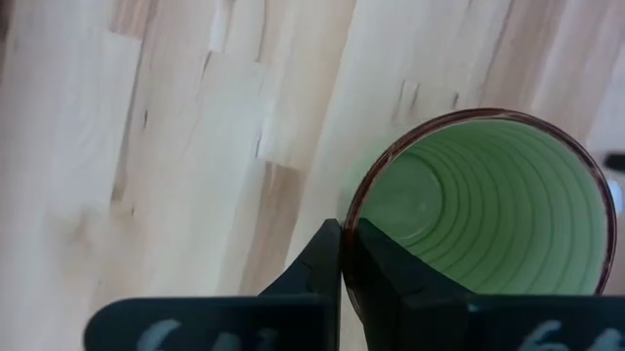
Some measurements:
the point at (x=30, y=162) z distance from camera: 22.1 cm
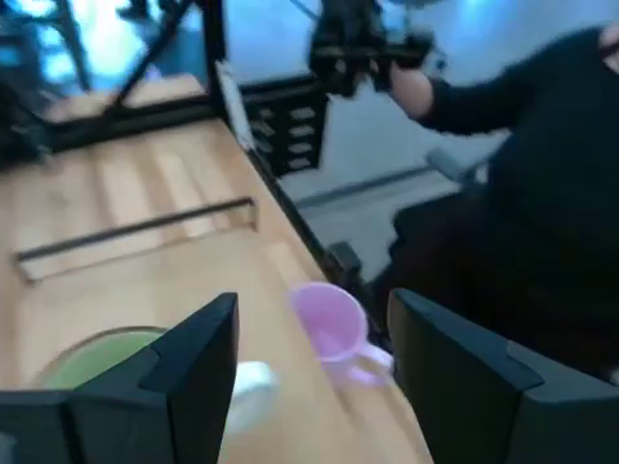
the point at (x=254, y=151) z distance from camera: 73.2 cm
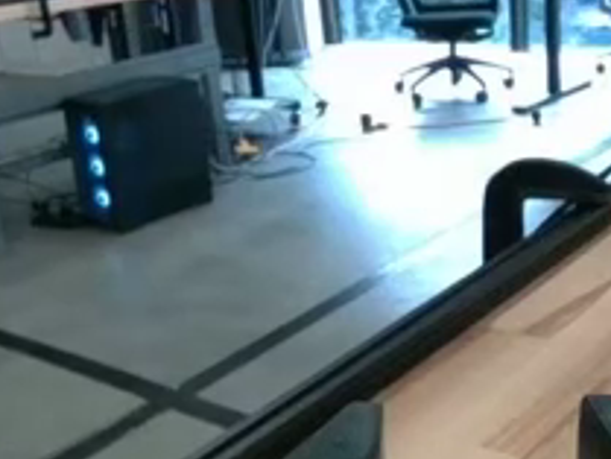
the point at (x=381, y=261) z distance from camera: 298.8 cm
